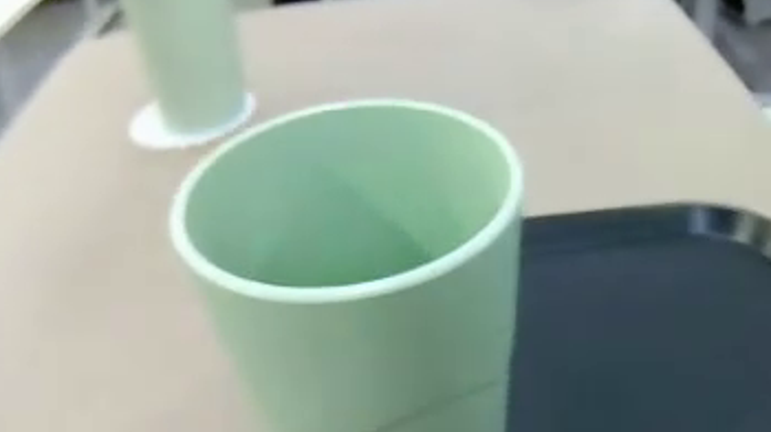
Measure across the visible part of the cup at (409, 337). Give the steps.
True size ≈ 7.1 cm
Edges: (257, 410), (515, 287)
Size in the image = √((515 − 257)² + (410 − 287)²) = 286 px
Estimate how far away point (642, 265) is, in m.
0.413
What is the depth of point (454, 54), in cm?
63.6
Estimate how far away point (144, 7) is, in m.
0.477
